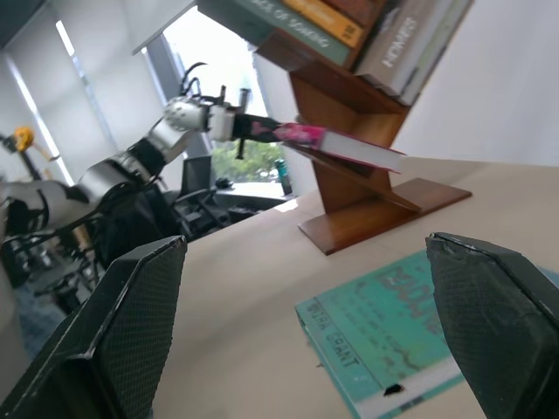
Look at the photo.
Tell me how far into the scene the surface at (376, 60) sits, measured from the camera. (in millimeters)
498mm.
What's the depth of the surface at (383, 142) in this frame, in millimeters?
563mm.
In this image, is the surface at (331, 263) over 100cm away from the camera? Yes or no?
No.
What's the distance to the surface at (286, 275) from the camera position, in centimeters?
55.0cm.
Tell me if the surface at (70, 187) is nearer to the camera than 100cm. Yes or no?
Yes.
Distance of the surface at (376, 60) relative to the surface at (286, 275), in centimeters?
35.1cm.
